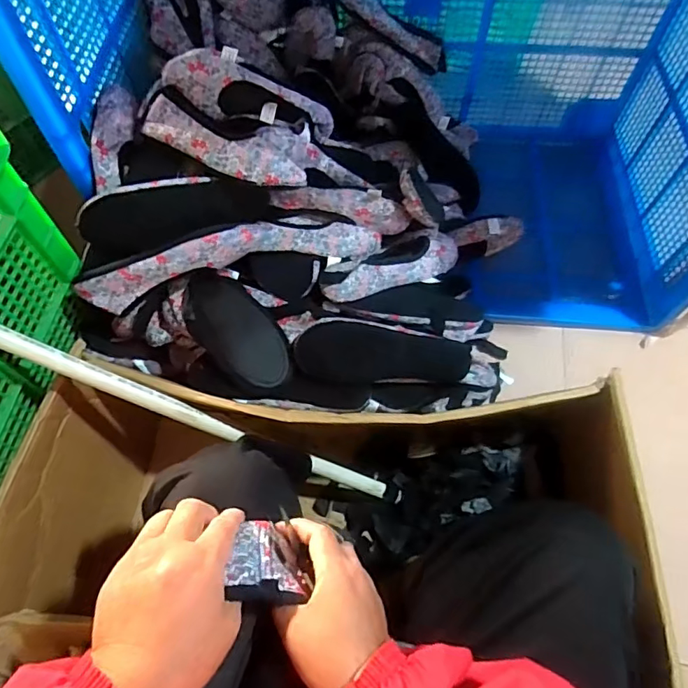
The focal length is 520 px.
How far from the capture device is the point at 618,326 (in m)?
1.075

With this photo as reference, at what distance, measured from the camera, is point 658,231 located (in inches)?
41.62

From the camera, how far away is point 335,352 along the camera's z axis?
750 mm

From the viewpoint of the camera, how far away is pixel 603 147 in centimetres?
120.1

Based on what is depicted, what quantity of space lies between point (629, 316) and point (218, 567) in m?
1.025

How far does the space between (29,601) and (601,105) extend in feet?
4.629

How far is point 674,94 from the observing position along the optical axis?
1031mm

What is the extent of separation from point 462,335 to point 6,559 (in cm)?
70.0

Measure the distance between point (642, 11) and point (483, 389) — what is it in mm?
859

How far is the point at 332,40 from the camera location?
3.223 ft

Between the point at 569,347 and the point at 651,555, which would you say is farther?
the point at 569,347

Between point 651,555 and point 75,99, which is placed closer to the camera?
point 651,555

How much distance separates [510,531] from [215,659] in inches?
12.48

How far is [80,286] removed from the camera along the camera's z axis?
2.256 feet

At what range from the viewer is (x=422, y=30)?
3.343 feet

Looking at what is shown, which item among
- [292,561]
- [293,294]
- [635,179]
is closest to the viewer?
[292,561]

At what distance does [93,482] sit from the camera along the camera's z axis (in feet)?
2.386

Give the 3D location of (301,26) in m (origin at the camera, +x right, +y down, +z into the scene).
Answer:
(-0.078, -0.586, 0.955)

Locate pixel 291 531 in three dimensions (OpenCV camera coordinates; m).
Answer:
(-0.042, 0.148, 0.408)

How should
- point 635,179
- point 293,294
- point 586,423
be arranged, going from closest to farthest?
point 586,423, point 293,294, point 635,179

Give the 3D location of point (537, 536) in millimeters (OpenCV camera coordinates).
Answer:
(184, 183, 492)

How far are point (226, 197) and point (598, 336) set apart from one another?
0.778 meters

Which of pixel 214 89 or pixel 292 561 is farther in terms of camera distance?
pixel 214 89
